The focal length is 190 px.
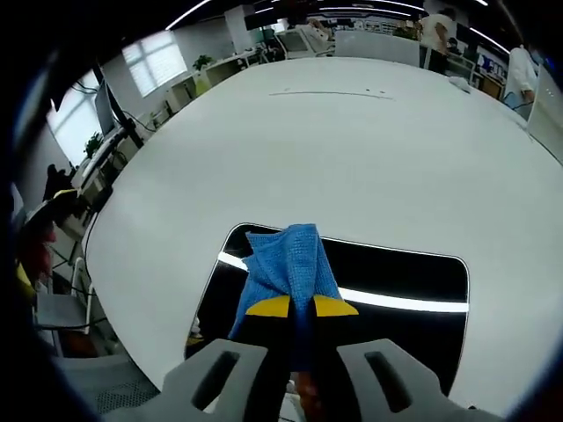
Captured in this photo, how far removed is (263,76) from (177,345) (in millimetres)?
786

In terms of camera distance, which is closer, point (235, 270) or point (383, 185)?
point (235, 270)

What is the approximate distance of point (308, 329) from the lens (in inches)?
3.59

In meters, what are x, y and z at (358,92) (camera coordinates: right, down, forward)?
(0.148, -0.273, 0.330)

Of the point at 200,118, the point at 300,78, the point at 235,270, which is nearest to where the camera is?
the point at 235,270

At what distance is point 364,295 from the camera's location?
0.400 ft

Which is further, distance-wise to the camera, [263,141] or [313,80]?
[313,80]

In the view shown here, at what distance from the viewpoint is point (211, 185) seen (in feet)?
0.760

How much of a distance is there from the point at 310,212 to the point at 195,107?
2.063 ft

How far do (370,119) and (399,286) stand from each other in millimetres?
258

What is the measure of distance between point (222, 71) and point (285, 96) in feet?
13.067

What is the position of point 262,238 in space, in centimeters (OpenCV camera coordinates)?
(-2.1, 1.8, 13.2)

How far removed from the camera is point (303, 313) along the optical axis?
96 mm

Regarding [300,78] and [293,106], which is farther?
[300,78]

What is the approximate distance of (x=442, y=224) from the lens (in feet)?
0.458

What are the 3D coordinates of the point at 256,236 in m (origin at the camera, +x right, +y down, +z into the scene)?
(-0.027, 0.017, 0.135)

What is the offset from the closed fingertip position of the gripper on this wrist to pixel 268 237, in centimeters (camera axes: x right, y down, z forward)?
(-2.8, -3.9, 0.2)

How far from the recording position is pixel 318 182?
0.647 ft

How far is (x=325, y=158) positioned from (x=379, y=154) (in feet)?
0.231

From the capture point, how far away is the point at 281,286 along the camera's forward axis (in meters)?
0.106

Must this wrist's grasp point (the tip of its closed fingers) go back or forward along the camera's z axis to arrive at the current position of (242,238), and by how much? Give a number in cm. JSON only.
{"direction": "forward", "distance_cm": 4.3}

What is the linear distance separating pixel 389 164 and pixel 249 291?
0.199 m

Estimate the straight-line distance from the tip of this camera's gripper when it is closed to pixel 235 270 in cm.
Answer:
6.7

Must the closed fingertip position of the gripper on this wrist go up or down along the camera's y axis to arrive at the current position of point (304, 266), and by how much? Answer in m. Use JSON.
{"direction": "up", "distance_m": 0.025}

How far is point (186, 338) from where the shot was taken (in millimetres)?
123

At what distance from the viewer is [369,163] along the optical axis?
0.660ft

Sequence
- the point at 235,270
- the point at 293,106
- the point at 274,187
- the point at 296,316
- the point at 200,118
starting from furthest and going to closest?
the point at 200,118 > the point at 293,106 > the point at 274,187 > the point at 235,270 > the point at 296,316
